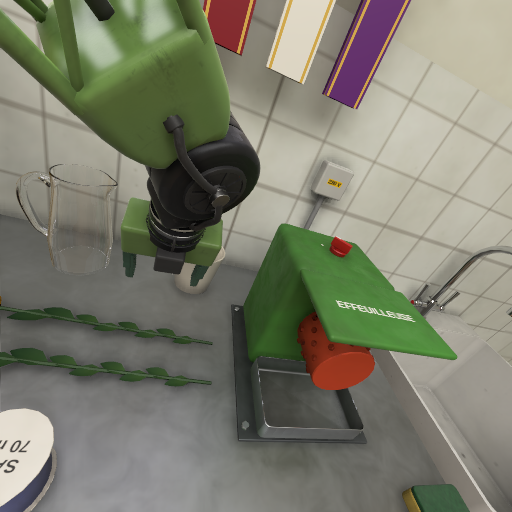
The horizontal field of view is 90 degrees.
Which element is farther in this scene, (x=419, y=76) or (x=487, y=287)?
(x=487, y=287)

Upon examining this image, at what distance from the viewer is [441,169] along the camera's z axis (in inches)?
27.44

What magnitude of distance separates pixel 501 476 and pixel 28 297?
143.8 cm

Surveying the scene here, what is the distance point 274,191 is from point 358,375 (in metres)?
0.469

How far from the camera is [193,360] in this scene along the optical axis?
48.4 centimetres

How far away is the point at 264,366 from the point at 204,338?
0.137 m

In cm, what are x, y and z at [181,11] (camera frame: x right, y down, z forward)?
(-3.0, -10.0, 10.3)

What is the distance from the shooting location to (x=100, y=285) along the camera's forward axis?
0.552 meters

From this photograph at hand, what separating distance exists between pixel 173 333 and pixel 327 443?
344mm

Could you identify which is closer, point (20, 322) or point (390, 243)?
point (20, 322)

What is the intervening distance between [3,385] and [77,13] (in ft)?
1.511

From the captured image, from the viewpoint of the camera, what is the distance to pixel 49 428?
0.280 metres

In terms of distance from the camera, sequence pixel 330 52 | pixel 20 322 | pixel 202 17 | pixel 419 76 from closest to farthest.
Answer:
pixel 202 17 < pixel 20 322 < pixel 330 52 < pixel 419 76

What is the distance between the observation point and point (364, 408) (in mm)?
530

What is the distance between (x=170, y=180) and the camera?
172 mm

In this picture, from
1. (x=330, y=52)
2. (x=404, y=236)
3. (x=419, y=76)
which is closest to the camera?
(x=330, y=52)

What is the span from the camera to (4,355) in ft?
1.189

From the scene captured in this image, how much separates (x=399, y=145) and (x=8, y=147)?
2.994 ft

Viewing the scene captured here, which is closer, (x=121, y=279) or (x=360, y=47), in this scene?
(x=360, y=47)

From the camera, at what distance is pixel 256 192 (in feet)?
2.205

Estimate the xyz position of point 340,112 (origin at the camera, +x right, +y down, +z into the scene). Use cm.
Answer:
(19.7, -33.4, 58.9)

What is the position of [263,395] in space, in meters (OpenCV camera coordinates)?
(0.014, 0.257, 0.466)

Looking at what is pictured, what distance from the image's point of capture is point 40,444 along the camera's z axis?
26.7 centimetres
